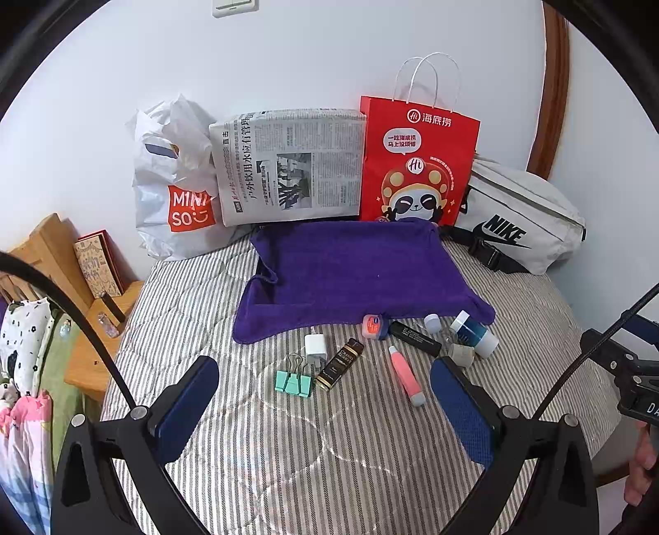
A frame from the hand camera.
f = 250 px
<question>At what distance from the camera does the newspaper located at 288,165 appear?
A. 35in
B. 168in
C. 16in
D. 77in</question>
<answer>C</answer>
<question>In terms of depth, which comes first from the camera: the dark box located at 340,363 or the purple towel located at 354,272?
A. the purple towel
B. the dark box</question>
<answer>B</answer>
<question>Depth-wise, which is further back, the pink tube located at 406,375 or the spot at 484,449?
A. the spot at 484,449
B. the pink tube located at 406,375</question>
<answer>B</answer>
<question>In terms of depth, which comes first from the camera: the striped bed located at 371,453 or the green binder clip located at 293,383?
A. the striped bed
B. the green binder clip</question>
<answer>A</answer>
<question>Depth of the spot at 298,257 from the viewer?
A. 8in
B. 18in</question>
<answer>B</answer>
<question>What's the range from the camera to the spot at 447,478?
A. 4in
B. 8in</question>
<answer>B</answer>
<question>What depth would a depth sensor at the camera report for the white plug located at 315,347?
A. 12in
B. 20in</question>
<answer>A</answer>
